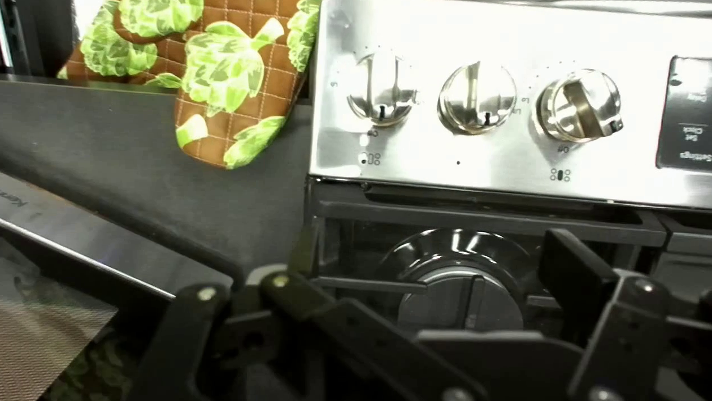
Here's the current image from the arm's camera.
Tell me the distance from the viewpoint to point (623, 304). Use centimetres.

Estimated at 10.1 centimetres.

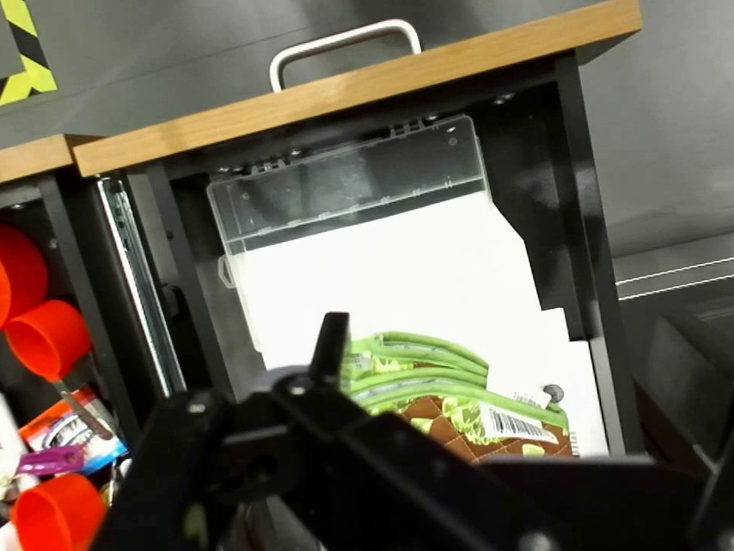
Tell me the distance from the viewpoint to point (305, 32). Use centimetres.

Estimated at 110.9 centimetres.

